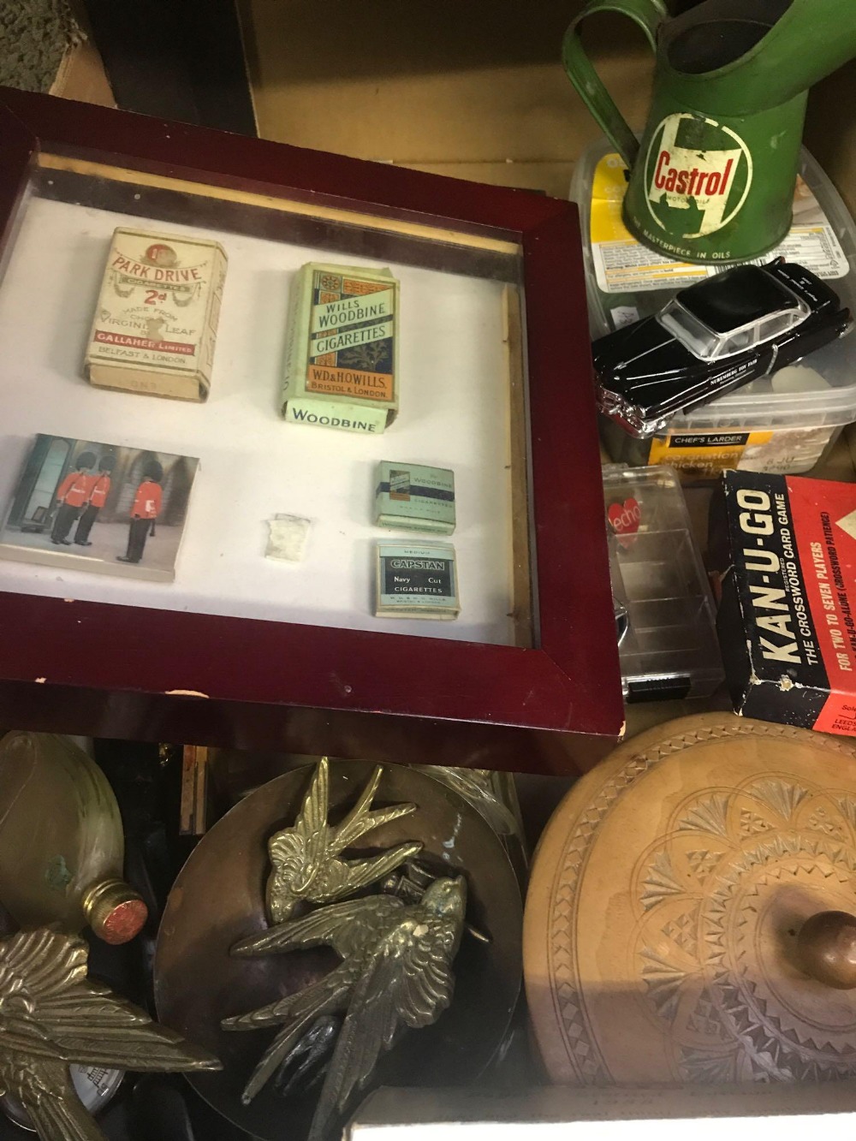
[request] With the gripper opened to 8 cm, will the park drive cigarette packet at pixel [157, 315] fit between the fingers? Yes or no?
[reply] Yes.
[request] I'm curious how wide the wills woodbine cigarette packet at pixel [341, 348] is. Answer in cm.
[reply] Looks like 5.1 cm.
[request] Checking: how far is the clear plastic container at pixel [659, 588] from my camera right now, in cm?
[reply] Estimated at 59.5 cm.
[request] If you measured the wills woodbine cigarette packet at pixel [341, 348] with a tape, what would you get along its longest side, in cm?
[reply] 7.5 cm end to end.
